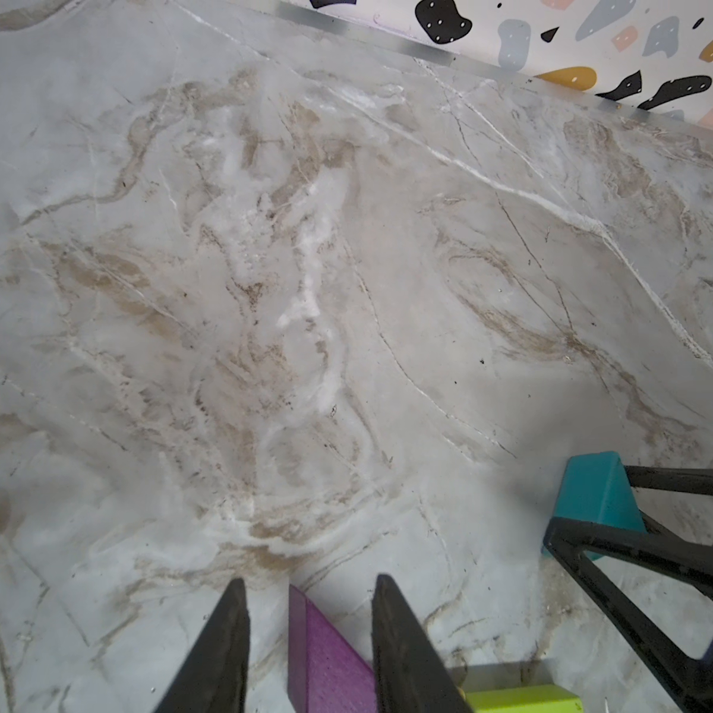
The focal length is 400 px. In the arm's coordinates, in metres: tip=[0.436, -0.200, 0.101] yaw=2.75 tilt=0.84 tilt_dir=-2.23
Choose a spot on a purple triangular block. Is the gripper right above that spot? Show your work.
Purple triangular block: pixel (330, 672)
Where the gripper would land: (254, 561)
Error right in the picture ≈ 0.024 m
Error up in the picture ≈ -0.032 m
Picture right, in the arm's axes = (cos(yaw), sin(yaw)) = (cos(2.75), sin(2.75)) = (-0.924, 0.382)
Picture up, in the arm's axes = (-sin(yaw), cos(yaw)) = (-0.382, -0.924)
Move = error right * picture right + error up * picture up = 0.024 * (-0.924, 0.382) + (-0.032) * (-0.382, -0.924) = (-0.010, 0.039) m
Goal = tip + move = (0.436, -0.200) + (-0.010, 0.039) = (0.426, -0.161) m
Length of the move = sqrt((-0.010)^2 + 0.039^2) = 0.040 m
Lined up (within 0.02 m)? 0.040 >= 0.02, so no
